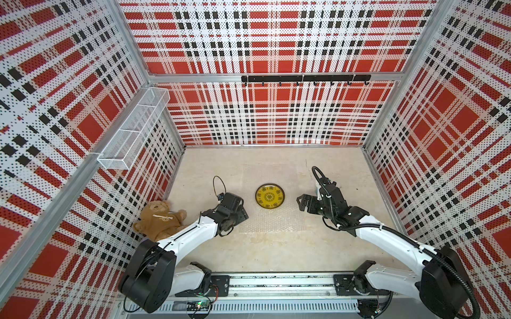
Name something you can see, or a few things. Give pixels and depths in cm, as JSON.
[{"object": "white wire mesh basket", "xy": [118, 154], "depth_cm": 69.1}]
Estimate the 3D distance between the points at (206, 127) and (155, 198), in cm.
48.3
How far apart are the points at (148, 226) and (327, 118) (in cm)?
104.9
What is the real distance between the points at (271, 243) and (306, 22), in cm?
91.7
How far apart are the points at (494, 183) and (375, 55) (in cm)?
63.7
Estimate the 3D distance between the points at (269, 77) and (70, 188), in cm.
81.0
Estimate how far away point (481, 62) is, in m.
0.608
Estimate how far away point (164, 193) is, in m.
1.075
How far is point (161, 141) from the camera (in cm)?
106.3
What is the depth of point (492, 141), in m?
0.579
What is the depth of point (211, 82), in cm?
95.4
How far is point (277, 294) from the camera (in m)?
0.739
